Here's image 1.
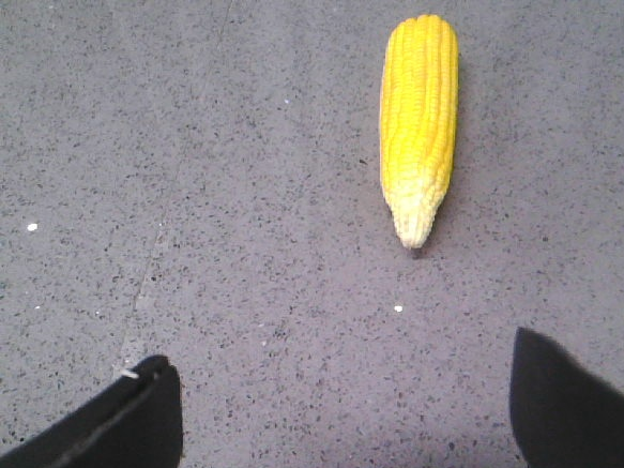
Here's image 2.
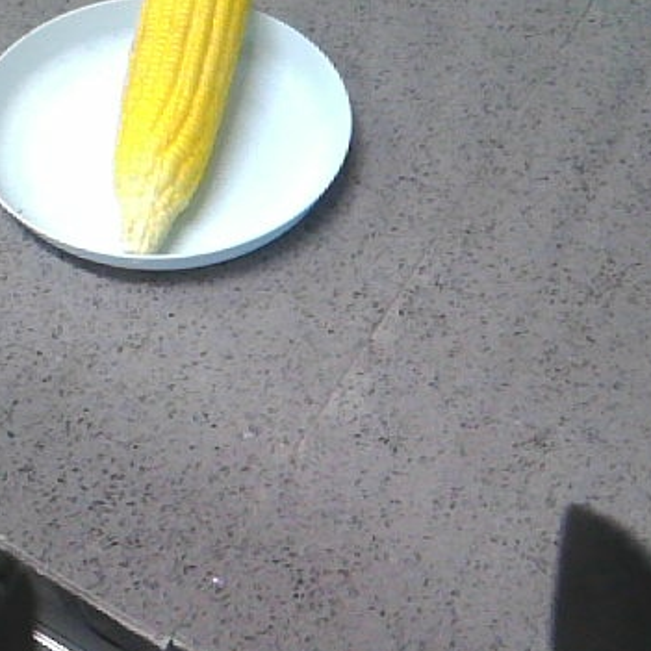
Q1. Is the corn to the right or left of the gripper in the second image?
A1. Left.

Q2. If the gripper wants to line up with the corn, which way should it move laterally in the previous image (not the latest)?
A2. Right.

